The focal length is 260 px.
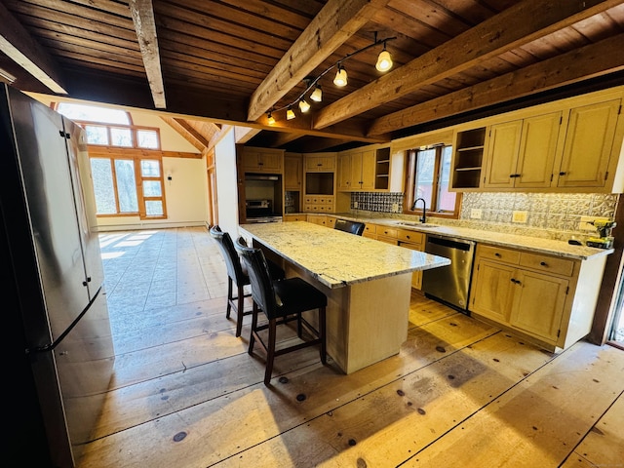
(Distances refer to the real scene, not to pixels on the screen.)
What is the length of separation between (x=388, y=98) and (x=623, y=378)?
112 inches

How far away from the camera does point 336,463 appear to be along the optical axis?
131cm

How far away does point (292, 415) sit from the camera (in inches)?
62.6

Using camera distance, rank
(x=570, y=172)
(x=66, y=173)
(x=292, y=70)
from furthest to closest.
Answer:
1. (x=570, y=172)
2. (x=292, y=70)
3. (x=66, y=173)

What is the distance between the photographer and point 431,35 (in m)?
1.71

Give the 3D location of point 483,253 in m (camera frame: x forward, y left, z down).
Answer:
(2.60, -1.71, 0.19)

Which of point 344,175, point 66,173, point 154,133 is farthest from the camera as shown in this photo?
point 154,133

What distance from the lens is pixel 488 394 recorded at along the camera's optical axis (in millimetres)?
1767

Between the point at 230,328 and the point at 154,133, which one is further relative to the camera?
the point at 154,133

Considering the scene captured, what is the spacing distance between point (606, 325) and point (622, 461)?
1.47m

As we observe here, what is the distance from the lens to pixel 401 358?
2131 millimetres

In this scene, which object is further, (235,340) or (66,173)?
(235,340)

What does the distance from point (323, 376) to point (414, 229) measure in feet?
6.94

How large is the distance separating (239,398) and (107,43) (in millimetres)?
2608

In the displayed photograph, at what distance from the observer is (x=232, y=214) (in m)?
5.00

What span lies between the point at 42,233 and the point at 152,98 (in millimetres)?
2066

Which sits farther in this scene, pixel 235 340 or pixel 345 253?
pixel 235 340

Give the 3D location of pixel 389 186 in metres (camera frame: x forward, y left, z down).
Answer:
(4.16, -1.24, -0.76)

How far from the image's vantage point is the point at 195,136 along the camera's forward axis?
294 inches

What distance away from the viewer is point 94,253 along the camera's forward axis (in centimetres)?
171

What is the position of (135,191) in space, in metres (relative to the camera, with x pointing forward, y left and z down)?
(8.30, 5.64, -1.35)

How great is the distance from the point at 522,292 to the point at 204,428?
107 inches

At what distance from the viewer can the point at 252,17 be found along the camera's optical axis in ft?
5.09
